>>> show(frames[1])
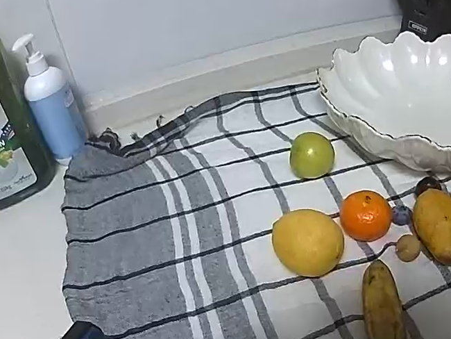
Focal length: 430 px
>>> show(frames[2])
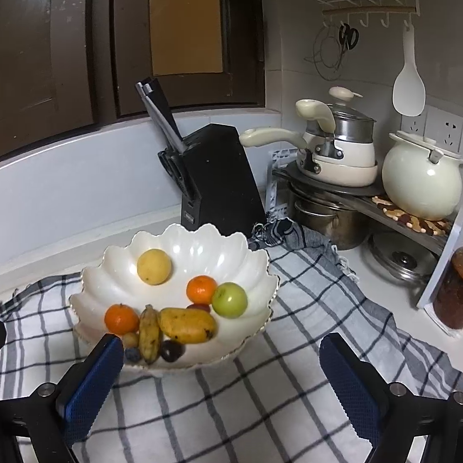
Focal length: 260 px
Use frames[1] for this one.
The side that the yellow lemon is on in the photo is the right.
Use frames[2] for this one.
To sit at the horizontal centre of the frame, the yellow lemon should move right.
